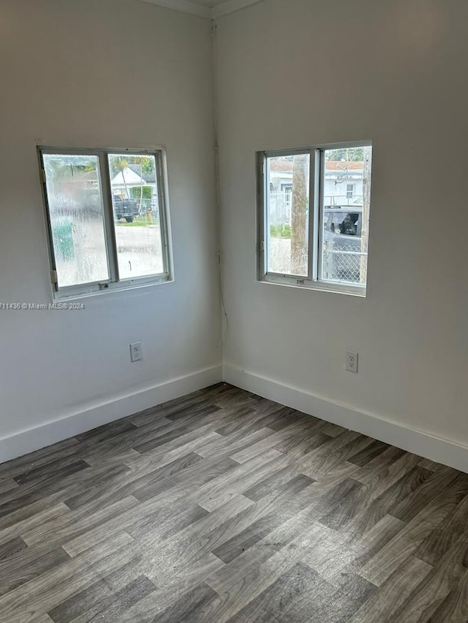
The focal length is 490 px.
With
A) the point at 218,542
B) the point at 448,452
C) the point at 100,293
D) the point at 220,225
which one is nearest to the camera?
the point at 218,542

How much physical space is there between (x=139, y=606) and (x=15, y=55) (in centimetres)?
270

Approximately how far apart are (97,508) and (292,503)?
975 millimetres

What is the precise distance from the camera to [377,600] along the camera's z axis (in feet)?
6.03

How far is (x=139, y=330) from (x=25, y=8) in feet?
6.48

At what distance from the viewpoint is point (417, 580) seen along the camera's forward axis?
75.8 inches

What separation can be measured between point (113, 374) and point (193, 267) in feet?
3.18

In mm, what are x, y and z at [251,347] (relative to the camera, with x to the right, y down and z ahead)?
(129, 273, 3693)

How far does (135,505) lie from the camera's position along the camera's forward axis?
8.02 feet

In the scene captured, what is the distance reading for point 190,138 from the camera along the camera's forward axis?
3422 mm

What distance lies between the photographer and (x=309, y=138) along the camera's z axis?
2.95 m

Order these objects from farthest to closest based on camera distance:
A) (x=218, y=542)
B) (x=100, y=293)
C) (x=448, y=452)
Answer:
(x=100, y=293) > (x=448, y=452) > (x=218, y=542)

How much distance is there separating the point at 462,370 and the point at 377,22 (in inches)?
73.7

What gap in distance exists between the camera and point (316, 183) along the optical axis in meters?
3.02

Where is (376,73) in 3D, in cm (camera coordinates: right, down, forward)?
(76, -127, 258)

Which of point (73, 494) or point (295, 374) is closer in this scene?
point (73, 494)

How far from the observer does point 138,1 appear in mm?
2984

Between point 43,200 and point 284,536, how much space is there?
220 cm

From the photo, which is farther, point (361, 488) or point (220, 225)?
point (220, 225)

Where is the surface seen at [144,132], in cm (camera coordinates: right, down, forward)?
(-59, -117, 316)

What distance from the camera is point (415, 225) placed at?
8.42ft

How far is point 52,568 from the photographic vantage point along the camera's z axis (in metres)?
2.05

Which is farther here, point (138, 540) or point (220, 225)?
point (220, 225)
